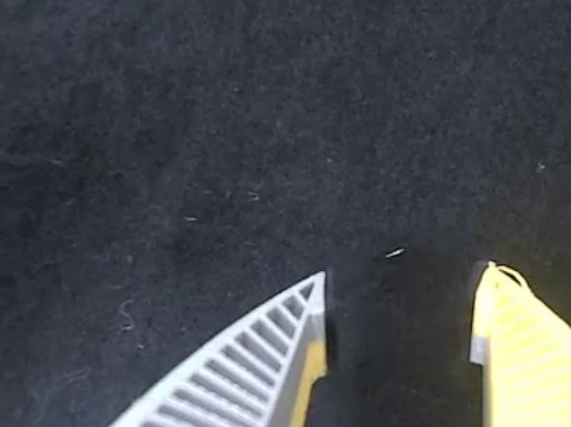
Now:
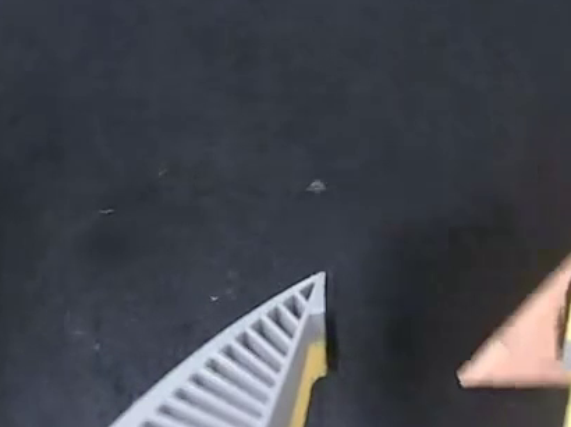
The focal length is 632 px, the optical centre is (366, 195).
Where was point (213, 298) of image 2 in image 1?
hidden
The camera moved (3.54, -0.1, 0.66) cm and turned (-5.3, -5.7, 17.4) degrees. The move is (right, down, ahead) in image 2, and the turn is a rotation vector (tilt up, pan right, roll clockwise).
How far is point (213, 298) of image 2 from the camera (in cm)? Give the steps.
Match in image 1: hidden, so can't triangulate
Depth by eye ≈ 14.6 cm
